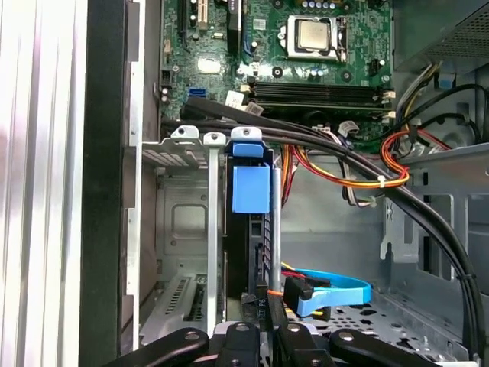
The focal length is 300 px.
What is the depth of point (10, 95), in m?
0.15
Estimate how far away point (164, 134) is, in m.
0.29
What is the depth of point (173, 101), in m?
0.31
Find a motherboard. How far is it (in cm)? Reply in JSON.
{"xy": [308, 60], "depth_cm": 31.6}
